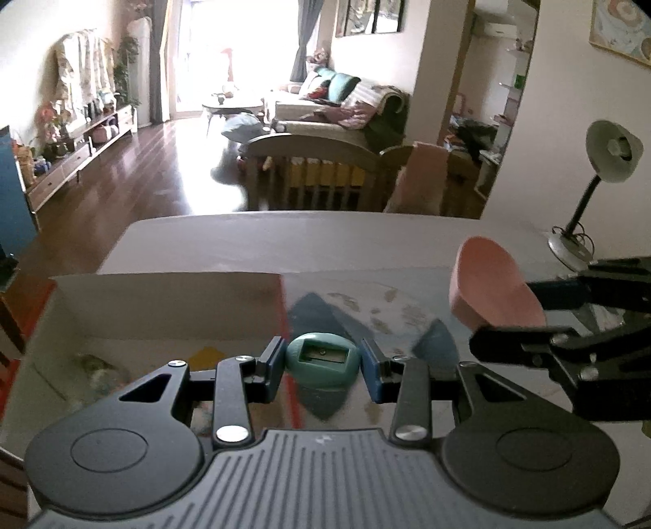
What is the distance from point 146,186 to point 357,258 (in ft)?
7.941

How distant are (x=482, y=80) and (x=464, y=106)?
0.675 meters

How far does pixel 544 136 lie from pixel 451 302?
119.5 cm

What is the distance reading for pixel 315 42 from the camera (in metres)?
3.576

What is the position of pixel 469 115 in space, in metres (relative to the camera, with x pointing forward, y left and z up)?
(4.094, -2.412, 2.581)

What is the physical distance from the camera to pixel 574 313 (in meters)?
0.473

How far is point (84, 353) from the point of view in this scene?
0.295 metres

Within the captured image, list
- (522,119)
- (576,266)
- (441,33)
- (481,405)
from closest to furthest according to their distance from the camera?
(481,405)
(576,266)
(522,119)
(441,33)

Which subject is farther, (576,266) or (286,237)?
(576,266)

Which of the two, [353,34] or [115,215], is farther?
[353,34]

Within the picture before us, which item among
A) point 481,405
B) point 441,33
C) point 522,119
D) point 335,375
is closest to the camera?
point 481,405

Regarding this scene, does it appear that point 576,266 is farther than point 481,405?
Yes

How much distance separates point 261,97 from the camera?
10.537 feet

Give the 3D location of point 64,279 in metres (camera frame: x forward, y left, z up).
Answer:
(0.256, 0.295, -0.007)

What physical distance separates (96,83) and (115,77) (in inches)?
22.13

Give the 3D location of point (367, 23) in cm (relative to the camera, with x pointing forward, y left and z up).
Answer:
(224.3, -44.7, 247.4)

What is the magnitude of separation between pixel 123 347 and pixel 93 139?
11.430 feet

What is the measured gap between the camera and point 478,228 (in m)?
0.670

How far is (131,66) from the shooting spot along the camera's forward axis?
2826 mm

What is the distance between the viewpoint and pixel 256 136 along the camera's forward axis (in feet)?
7.508

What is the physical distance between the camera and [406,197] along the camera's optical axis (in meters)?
1.108

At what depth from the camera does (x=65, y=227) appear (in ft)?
5.487

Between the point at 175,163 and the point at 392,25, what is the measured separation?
2.354 m
